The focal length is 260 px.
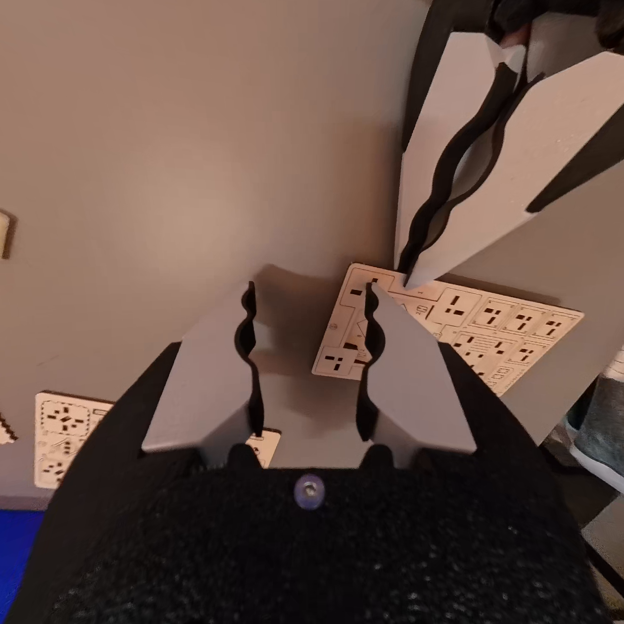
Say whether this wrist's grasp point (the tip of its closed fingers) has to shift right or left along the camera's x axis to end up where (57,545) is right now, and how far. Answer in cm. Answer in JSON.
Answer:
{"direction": "left", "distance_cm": 4.5}

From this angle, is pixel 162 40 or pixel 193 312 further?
pixel 193 312

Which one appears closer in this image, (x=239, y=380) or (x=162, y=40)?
(x=239, y=380)

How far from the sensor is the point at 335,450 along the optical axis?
227mm

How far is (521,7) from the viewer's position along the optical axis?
0.275 feet

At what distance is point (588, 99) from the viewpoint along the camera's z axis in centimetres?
7.7

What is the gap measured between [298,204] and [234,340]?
0.09m

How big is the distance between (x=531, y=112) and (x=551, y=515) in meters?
0.11

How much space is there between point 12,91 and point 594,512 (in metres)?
0.72

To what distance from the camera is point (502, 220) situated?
10.1 centimetres

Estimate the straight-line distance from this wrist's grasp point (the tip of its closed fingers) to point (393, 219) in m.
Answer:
0.07

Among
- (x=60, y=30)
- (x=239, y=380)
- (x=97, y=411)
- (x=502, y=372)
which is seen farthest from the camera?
(x=502, y=372)

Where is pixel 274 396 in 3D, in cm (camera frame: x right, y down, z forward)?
(-2.9, 6.3, 19.8)

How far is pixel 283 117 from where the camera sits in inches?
5.24

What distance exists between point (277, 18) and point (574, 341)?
0.955 ft

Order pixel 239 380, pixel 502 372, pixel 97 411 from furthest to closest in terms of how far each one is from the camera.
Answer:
1. pixel 502 372
2. pixel 97 411
3. pixel 239 380

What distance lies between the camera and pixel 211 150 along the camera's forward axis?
135mm

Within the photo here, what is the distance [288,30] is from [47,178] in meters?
0.14

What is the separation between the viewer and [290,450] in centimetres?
22.0

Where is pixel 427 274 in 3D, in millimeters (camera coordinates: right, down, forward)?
(59, -19, 134)

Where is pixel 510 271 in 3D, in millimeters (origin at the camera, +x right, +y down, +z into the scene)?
(137, -28, 181)

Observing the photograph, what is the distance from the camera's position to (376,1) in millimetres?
120

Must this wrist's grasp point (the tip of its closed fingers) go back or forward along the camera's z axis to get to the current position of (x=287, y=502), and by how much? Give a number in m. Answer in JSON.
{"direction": "back", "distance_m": 0.104}

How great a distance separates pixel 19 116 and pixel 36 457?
216 mm

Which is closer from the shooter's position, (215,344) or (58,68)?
(215,344)

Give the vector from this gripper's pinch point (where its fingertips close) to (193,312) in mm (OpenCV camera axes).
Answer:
(-75, 15, 13)

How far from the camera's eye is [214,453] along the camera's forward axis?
64mm
